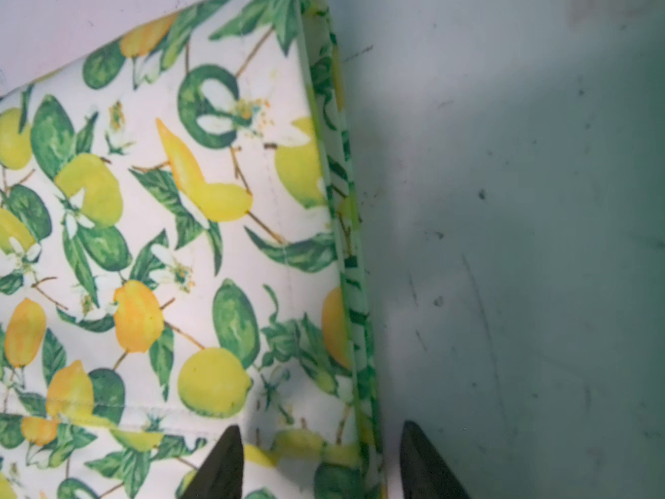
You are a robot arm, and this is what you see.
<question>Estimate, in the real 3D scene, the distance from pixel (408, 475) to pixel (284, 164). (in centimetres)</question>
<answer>7.6</answer>
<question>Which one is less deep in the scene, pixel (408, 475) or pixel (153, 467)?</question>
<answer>pixel (408, 475)</answer>
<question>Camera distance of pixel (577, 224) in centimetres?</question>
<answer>8.7</answer>
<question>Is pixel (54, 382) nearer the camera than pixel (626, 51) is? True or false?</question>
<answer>false</answer>
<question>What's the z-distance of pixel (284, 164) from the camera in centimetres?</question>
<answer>8.1</answer>
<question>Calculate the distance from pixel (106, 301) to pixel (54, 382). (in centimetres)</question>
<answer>4.2</answer>
